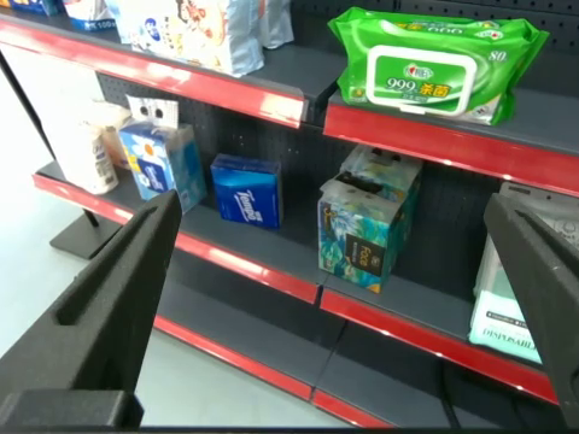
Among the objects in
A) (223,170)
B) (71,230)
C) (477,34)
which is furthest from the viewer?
(71,230)

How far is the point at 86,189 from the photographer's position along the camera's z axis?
3.780 ft

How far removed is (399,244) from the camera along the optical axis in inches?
30.54

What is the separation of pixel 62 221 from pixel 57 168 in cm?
87.9

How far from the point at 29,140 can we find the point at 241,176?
184.0cm

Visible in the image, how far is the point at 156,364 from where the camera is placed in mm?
1319

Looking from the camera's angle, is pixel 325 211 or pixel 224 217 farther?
pixel 224 217

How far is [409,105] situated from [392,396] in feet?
2.654

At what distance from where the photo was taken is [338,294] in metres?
0.785

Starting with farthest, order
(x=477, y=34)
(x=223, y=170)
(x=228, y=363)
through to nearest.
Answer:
(x=228, y=363) > (x=223, y=170) > (x=477, y=34)

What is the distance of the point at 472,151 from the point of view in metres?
0.450

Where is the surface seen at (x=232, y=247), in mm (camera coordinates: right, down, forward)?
(-130, 71, 916)

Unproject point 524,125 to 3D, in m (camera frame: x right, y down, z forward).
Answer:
(0.269, -0.104, 0.443)

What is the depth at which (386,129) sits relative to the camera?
49.2cm

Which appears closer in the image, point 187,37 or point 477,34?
point 477,34

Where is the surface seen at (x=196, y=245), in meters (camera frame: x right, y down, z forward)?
(-0.221, 0.068, 0.952)

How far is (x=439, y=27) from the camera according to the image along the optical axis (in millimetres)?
423

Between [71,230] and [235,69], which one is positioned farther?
[71,230]

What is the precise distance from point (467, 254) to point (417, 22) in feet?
1.783

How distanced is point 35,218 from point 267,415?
156.1cm

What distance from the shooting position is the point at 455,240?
856mm

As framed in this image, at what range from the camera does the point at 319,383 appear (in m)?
1.049

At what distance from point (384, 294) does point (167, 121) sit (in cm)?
59.5
